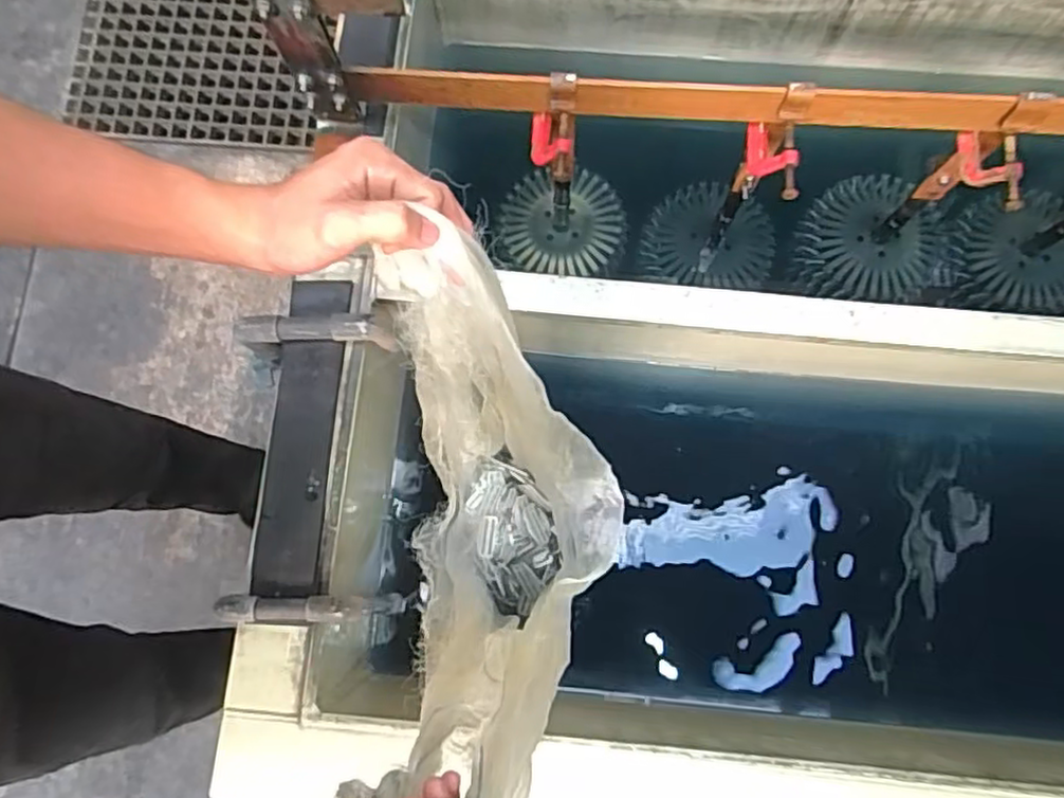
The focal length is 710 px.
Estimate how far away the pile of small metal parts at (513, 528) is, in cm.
102.6
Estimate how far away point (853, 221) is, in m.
1.137
